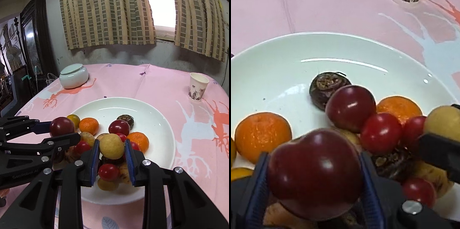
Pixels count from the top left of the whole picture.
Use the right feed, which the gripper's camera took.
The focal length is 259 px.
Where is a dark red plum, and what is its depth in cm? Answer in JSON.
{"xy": [316, 173], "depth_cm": 9.4}
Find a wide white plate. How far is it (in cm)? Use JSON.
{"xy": [270, 64], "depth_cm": 25.9}
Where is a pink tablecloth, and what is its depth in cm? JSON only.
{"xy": [314, 2], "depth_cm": 37.4}
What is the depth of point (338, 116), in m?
0.197
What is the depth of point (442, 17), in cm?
38.0
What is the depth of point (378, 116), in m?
0.182
